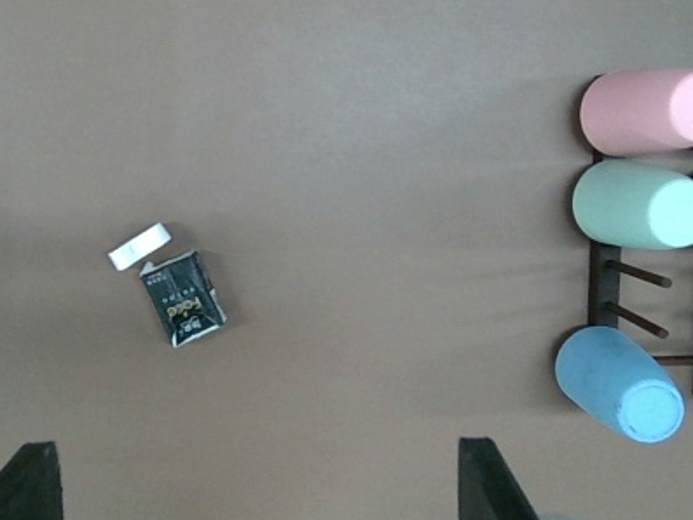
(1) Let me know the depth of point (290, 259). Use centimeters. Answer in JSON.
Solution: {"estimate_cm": 63.1}
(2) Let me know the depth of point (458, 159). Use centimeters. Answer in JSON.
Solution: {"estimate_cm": 62.6}
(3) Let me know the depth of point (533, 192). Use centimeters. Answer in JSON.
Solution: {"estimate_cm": 63.7}
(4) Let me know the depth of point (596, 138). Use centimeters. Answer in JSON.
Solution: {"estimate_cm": 60.5}
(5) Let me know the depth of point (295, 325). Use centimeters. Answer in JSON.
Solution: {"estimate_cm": 64.3}
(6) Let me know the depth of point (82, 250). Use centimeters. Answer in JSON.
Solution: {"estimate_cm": 61.5}
